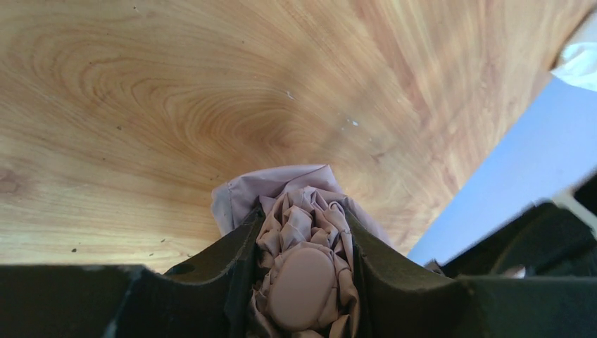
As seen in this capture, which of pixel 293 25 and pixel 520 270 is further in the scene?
pixel 520 270

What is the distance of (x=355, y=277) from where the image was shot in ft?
0.29

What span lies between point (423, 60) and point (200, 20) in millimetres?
194

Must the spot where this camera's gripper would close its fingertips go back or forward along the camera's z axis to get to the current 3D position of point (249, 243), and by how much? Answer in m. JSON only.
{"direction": "back", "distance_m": 0.055}

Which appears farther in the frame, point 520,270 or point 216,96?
point 520,270

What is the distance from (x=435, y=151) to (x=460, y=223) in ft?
1.33

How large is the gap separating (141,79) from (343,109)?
0.13 meters

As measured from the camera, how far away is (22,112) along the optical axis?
0.10 m

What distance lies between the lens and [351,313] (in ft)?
0.29

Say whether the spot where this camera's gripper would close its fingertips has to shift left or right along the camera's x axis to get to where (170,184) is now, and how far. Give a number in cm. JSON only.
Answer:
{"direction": "left", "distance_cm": 6.6}

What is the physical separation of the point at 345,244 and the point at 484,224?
73.6cm

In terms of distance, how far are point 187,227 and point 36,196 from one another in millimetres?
76

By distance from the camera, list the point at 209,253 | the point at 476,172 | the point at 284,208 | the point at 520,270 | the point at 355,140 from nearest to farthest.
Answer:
the point at 209,253 < the point at 284,208 < the point at 520,270 < the point at 355,140 < the point at 476,172

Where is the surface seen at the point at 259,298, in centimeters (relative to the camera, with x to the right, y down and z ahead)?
(-1.4, 4.0, 9.5)

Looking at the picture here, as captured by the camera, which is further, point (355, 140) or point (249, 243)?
point (355, 140)

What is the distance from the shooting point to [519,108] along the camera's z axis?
620 mm

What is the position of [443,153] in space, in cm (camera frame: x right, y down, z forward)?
(20.5, -2.8, 44.4)

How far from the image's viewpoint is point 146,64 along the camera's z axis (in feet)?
0.37

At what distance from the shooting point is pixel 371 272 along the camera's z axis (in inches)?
2.83

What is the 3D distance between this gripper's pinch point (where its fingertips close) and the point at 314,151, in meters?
0.08

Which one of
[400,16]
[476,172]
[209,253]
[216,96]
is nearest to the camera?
[209,253]

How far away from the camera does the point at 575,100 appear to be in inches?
26.43

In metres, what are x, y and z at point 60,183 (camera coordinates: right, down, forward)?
(-0.094, 0.004, 0.117)

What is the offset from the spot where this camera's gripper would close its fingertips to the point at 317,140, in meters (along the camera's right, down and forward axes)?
(0.011, -0.040, 0.064)

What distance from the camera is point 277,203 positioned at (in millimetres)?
118

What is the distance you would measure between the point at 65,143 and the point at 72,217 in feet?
0.12

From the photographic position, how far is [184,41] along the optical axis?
117 millimetres
